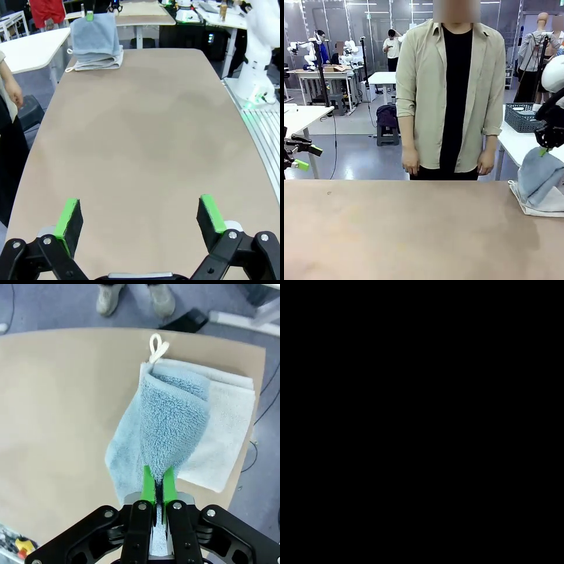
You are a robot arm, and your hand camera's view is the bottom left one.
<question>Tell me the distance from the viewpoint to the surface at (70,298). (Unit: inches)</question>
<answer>46 in</answer>
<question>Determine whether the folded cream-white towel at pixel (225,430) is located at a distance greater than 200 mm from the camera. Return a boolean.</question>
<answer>true</answer>
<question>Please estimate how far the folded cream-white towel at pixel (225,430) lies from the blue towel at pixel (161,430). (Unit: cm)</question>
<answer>20 cm</answer>
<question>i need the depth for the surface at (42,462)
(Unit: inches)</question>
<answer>17 in</answer>
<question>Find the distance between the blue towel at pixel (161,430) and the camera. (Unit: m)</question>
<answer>0.13 m</answer>
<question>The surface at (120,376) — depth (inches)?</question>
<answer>13 in</answer>
